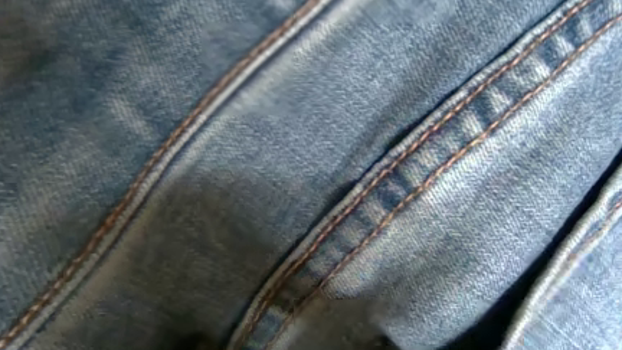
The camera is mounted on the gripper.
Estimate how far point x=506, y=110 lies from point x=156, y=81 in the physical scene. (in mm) Approximately 69mm
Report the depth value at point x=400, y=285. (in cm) Approximately 9.8cm
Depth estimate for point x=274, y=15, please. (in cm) Approximately 8.6cm
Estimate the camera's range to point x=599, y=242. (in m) Approximately 0.108m
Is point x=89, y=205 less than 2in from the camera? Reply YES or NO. NO
